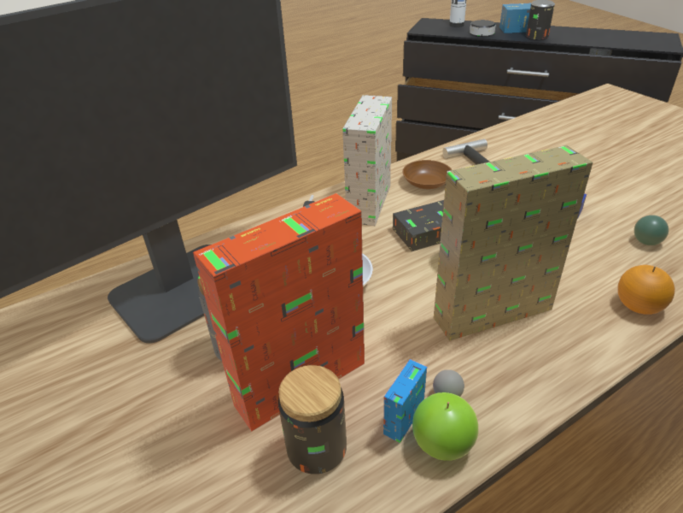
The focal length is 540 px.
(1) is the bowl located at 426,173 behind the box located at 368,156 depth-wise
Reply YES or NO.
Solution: YES
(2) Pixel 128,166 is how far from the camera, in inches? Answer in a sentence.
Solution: It's roughly 30.8 inches from the lens.
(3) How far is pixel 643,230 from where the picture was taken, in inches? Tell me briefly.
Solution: Approximately 38.7 inches.
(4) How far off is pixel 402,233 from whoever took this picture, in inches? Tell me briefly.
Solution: Close to 41.0 inches.
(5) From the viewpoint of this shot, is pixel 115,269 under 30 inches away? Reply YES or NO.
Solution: NO
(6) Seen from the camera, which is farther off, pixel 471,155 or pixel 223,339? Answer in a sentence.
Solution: Pixel 471,155 sits farther back.
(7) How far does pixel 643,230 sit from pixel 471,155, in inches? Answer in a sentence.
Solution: I'd say 16.7 inches.
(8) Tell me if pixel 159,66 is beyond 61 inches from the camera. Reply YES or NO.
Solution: NO
